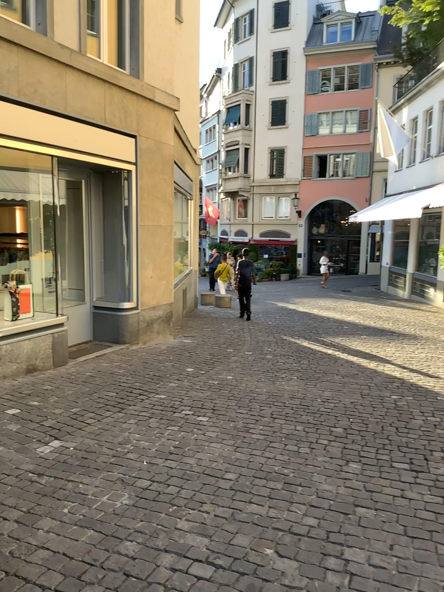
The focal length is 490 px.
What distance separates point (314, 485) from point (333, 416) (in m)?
1.33

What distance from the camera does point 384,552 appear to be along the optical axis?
2.25 m

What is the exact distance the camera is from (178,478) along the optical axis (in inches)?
116

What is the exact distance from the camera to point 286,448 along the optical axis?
3449 millimetres

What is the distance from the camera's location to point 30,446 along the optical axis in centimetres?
339

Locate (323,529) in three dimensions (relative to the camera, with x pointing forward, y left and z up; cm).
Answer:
(243, -51, -119)

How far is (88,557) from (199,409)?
213 centimetres

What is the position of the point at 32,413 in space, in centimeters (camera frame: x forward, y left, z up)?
(400, 154, -102)

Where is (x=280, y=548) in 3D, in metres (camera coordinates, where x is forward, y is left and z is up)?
(2.28, -0.27, -1.20)

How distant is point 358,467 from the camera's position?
317 cm

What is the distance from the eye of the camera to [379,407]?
4.42 m

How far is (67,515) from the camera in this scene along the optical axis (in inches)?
99.1

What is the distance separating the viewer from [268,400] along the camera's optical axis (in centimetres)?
459

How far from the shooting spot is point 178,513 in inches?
101
